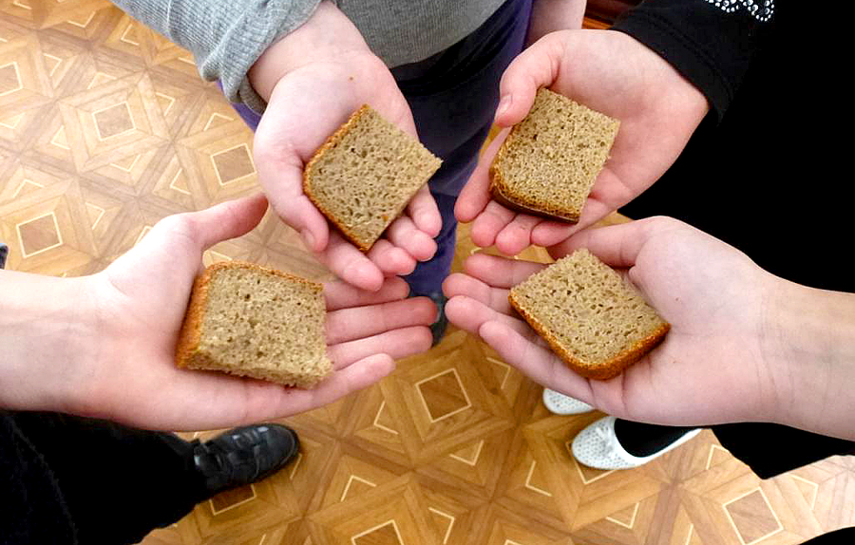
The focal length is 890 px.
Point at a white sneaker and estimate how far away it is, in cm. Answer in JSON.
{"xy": [610, 448], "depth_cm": 120.7}
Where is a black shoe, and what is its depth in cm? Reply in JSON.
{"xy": [244, 456], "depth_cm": 119.4}
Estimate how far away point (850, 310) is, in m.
0.795
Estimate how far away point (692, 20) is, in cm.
89.0
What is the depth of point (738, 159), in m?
0.896
